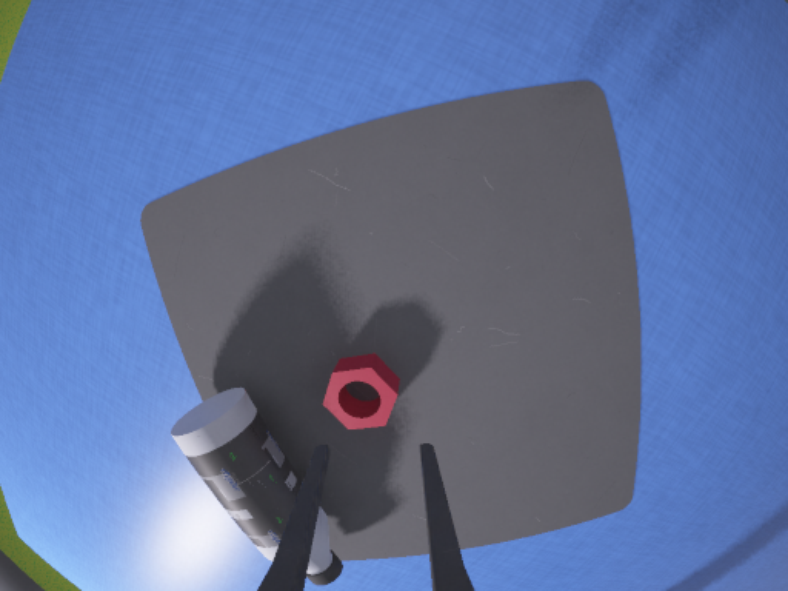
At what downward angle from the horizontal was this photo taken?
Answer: 75 degrees
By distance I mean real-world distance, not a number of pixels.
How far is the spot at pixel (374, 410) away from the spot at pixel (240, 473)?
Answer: 89 millimeters
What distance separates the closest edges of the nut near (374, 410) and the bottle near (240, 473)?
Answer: 44 millimeters
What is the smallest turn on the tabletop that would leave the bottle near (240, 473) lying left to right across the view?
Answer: 66 degrees
